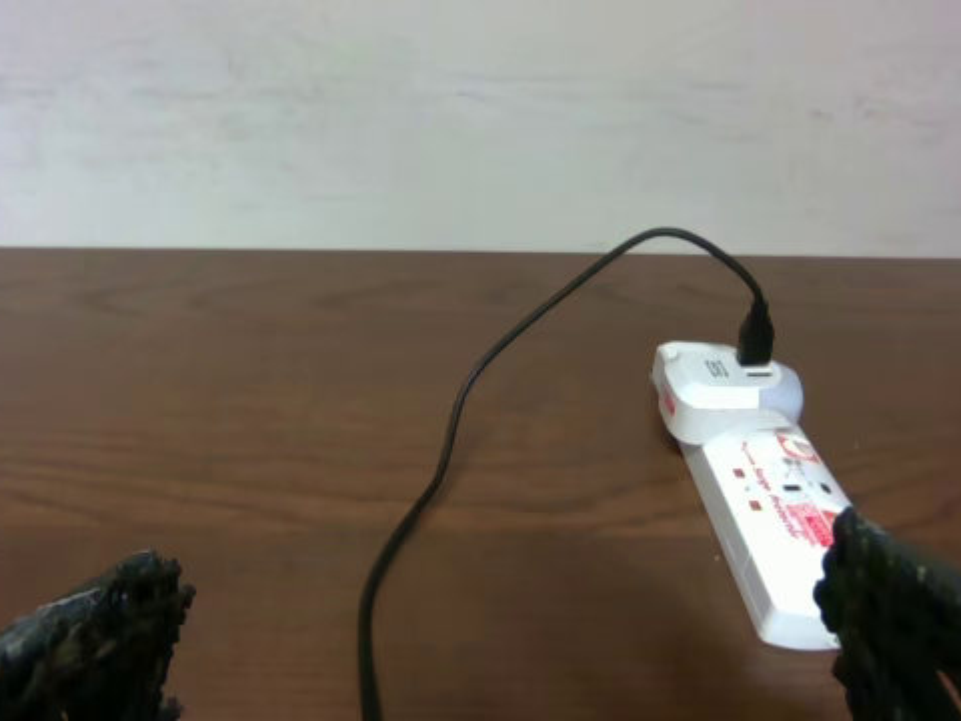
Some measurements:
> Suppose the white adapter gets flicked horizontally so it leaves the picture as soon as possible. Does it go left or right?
right
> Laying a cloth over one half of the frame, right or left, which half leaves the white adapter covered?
right
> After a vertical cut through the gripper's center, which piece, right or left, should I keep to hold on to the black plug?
right
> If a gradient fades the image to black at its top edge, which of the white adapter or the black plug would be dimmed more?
the black plug
